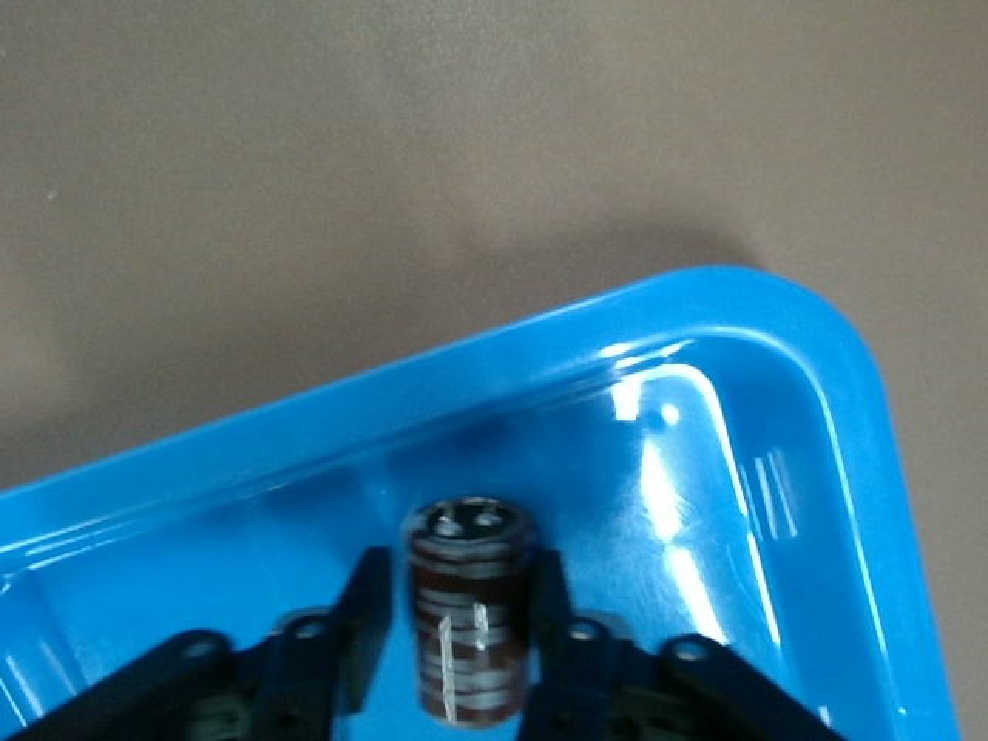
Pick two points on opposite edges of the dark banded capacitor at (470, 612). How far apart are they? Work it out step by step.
Physical span ≈ 2.7 cm
Edges: (412, 612), (528, 612)
Apparent span = 528 - 412 = 116 px
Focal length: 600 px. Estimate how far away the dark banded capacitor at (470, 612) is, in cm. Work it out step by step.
Depth = focal length * physical span / apparent span = 600 * 2.7 / 116 = 14.0 cm
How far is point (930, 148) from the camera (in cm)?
13.7
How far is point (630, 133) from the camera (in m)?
0.138
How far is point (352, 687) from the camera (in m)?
0.121
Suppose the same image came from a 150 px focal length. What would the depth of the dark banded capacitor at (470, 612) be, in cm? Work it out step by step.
Depth = focal length * physical span / apparent span = 150 * 2.7 / 116 = 3.5 cm
